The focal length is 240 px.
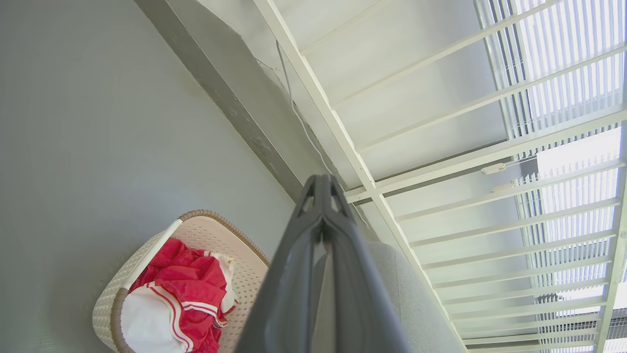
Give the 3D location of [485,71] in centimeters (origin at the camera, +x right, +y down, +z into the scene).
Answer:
(55.1, -30.7, 74.1)

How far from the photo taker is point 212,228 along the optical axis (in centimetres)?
42.5

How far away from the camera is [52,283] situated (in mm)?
298

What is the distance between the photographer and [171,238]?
43.5 cm

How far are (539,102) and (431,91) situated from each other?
31.7cm

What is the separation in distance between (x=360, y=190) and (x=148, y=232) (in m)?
0.73

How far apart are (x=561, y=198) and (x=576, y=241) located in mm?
237

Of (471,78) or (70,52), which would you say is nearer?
(70,52)

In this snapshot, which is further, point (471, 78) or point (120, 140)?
point (471, 78)

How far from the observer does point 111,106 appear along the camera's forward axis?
0.44 metres

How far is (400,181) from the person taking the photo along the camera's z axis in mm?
896

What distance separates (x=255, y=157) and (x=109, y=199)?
415 millimetres

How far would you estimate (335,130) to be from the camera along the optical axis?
804 millimetres

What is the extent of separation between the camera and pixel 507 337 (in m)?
1.30

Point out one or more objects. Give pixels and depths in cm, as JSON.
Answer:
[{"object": "basket", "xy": [205, 226], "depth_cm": 42.0}]

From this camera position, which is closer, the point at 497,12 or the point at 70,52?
the point at 70,52

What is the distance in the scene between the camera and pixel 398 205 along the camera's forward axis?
117.2 centimetres

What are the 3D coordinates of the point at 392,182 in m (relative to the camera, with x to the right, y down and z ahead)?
(0.302, 0.055, 0.909)
